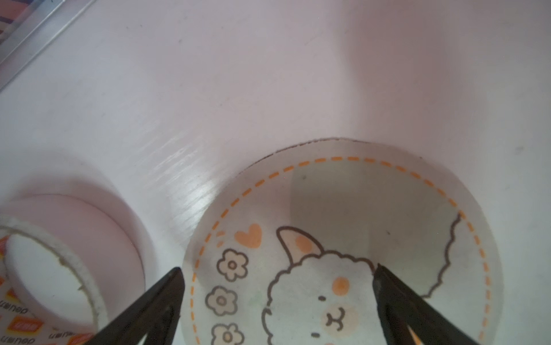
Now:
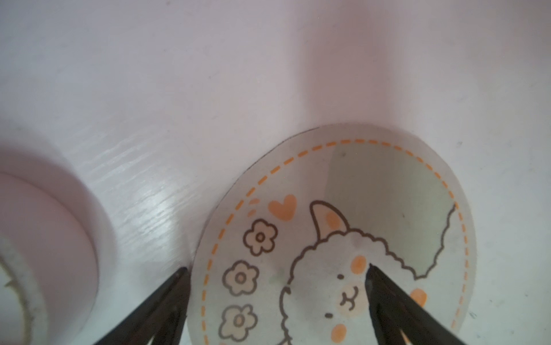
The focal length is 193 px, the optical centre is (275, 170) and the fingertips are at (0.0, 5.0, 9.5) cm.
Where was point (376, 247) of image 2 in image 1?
[359, 267]
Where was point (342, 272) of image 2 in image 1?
[323, 294]
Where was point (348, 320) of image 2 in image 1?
[338, 340]
